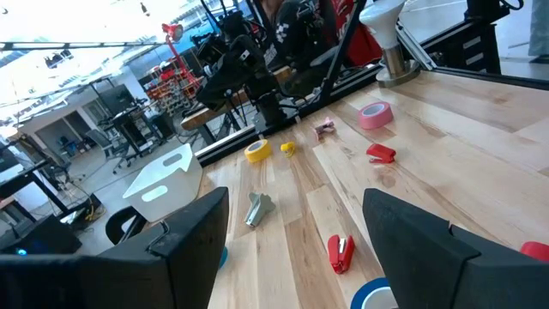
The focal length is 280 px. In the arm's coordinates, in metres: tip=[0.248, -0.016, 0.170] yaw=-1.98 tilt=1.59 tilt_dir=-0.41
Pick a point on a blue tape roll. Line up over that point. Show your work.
Blue tape roll: pixel (371, 287)
Spot straight below the gripper: below the image
Gap right in the image ≈ 0.006 m
Gap up in the image ≈ 0.085 m
Image right, in the arm's axes = (cos(yaw), sin(yaw)) = (cos(-1.98), sin(-1.98)) = (-0.398, -0.917)
Image up, in the arm's axes = (-sin(yaw), cos(yaw)) = (0.917, -0.398)
Move = gap right × image right + gap up × image up = 0.006 × (-0.398, -0.917) + 0.085 × (0.917, -0.398) = (0.076, -0.039) m
Goal = tip + move = (0.248, -0.016) + (0.076, -0.039) = (0.324, -0.055) m
Length of the move = √(0.076² + (-0.039)²) = 0.085 m
Lined up already (within 0.02 m)? 0.085 ≥ 0.02, so no
